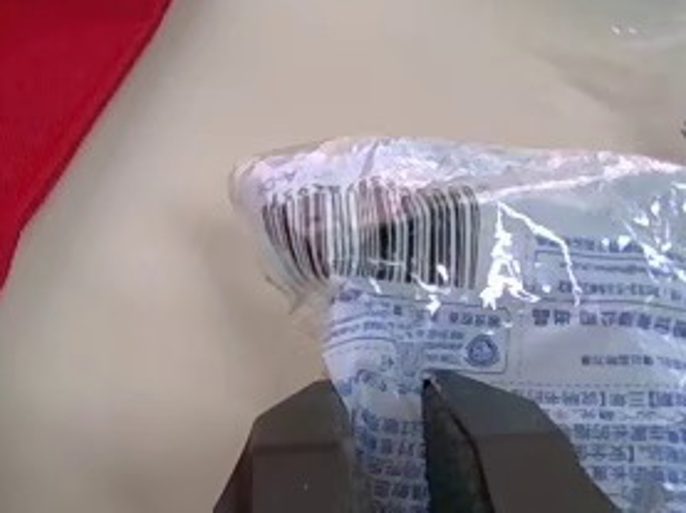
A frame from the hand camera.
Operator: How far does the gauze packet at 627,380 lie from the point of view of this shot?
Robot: 0.104 metres from the camera.
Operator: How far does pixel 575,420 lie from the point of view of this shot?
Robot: 0.103 metres from the camera.
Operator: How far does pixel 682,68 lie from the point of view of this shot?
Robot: 0.174 metres from the camera.
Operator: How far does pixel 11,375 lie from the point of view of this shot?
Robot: 0.107 metres from the camera.
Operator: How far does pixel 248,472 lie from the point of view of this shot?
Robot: 0.075 metres from the camera.
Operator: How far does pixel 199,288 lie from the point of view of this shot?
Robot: 0.121 metres from the camera.
